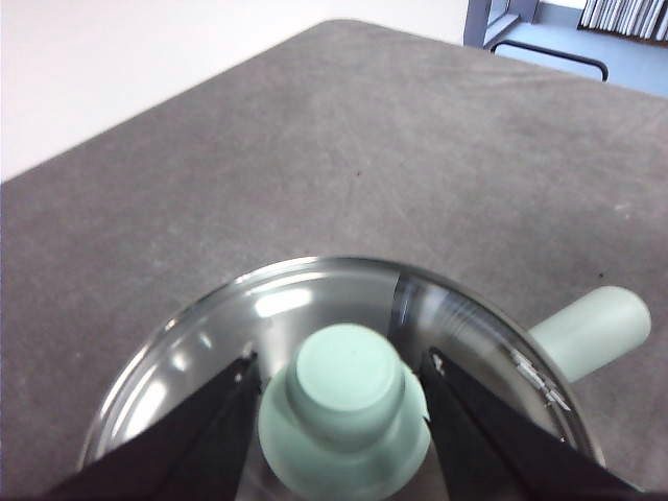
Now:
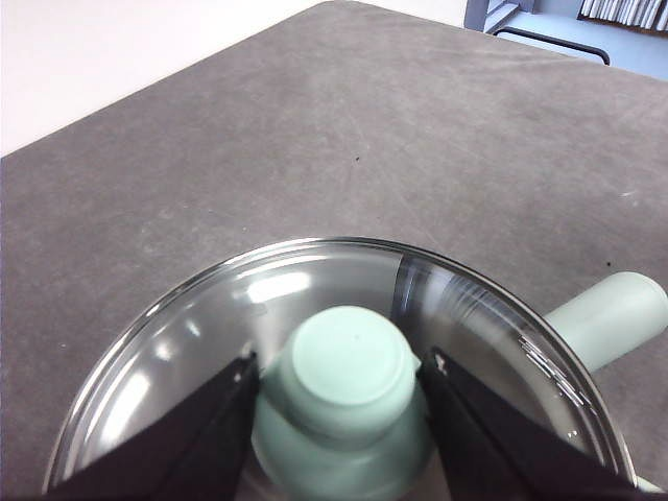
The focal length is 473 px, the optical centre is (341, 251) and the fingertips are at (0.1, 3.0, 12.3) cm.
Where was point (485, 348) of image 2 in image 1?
[478, 358]
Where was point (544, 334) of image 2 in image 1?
[529, 349]
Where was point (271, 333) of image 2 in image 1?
[277, 344]
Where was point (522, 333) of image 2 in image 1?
[511, 347]
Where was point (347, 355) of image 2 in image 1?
[345, 368]
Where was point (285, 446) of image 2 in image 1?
[291, 448]
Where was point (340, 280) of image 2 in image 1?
[341, 296]
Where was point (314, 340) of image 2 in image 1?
[316, 355]
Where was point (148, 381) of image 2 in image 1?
[164, 389]
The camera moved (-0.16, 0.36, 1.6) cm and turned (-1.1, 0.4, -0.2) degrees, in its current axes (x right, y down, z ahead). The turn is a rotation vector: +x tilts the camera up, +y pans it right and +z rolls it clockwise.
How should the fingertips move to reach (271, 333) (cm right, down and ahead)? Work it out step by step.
In image 1: (277, 344)
Lens distortion: small
Without the rotation = (277, 344) rotated by (1.1, -0.4, 0.2) degrees = (274, 334)
Shift in x = 274 - 271 = 3 px, too small to triangulate
Depth: about 17.8 cm
Right of the camera = (x - centre x) * depth / focal length = (271 - 341) * 17.8 / 473 = -2.6 cm
Down from the camera = (y - centre y) * depth / focal length = (333 - 251) * 17.8 / 473 = 3.1 cm
From the fingertips = (right, down, depth) - fingertips = (-2.6, 3.1, 17.8) - (0.1, 3.0, 12.3) = (-2.7, 0.1, 5.5) cm
Between the fingers? no
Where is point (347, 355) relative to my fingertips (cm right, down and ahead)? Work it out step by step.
In image 1: (345, 368)
Lens distortion: small
Without the rotation = (345, 368) rotated by (1.1, -0.4, 0.2) degrees = (341, 358)
Shift in x = 341 - 347 = -6 px, too small to triangulate
Depth: about 10.4 cm
Right of the camera = (x - centre x) * depth / focal length = (347 - 341) * 10.4 / 473 = 0.1 cm
Down from the camera = (y - centre y) * depth / focal length = (355 - 251) * 10.4 / 473 = 2.3 cm
From the fingertips = (right, down, depth) - fingertips = (0.1, 2.3, 10.4) - (0.1, 3.0, 12.3) = (0.0, -0.7, -1.9) cm
Between the fingers? maybe
